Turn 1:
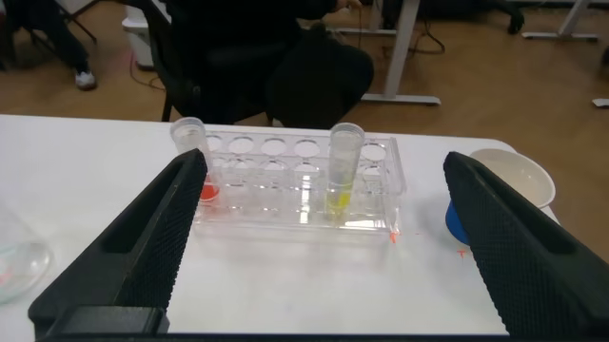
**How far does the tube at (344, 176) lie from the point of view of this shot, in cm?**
30.4

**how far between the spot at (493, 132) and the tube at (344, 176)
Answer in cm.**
162.0

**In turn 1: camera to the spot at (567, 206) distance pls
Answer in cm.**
126.7

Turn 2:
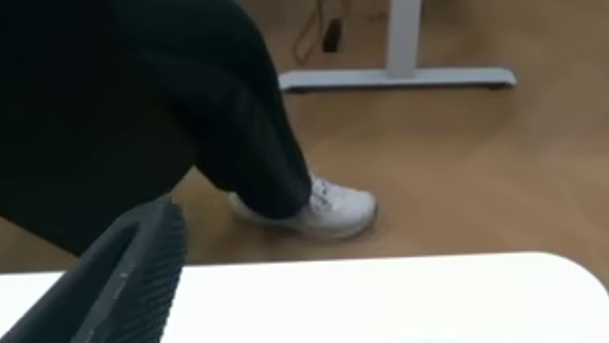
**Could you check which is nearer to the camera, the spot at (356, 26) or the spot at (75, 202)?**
spot at (75, 202)

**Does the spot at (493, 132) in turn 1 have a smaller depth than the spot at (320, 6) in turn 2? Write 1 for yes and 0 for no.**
1

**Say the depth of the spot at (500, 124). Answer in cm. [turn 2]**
151.5

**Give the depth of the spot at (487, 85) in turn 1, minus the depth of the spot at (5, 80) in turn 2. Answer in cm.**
122.1

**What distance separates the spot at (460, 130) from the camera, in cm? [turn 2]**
150.1

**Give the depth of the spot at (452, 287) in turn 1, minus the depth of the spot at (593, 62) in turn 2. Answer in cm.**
-139.3

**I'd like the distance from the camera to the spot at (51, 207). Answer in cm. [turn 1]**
37.3

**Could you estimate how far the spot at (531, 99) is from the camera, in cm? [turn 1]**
179.5

